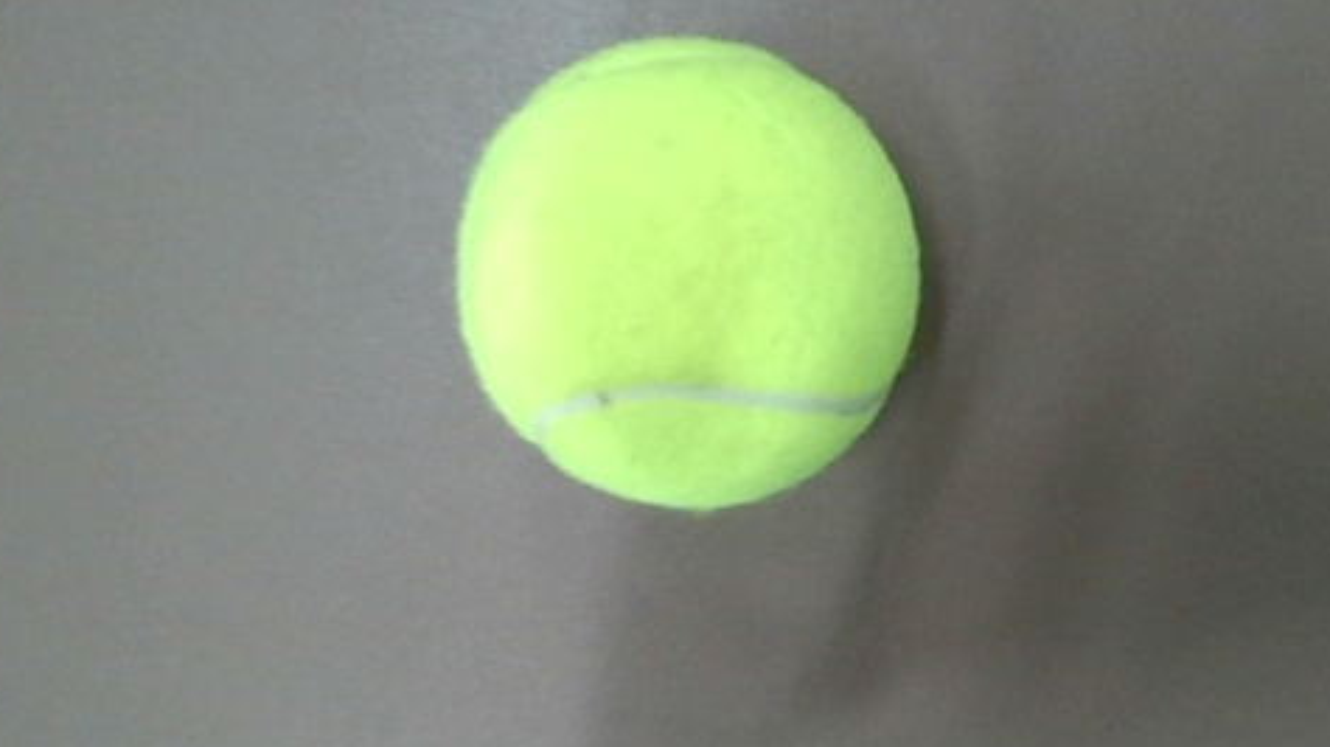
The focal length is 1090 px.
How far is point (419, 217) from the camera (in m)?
0.170
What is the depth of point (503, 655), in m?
0.191
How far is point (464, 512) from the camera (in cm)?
18.3
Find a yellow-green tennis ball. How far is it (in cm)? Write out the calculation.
Position in the image: (694, 268)
Endpoints: (688, 37), (688, 509)
Apparent size = 509 - 37 = 472 px
Real size: about 5.8 cm
Distance = focal length * real size / apparent size = 1090 * 5.8 / 472 = 13.4 cm
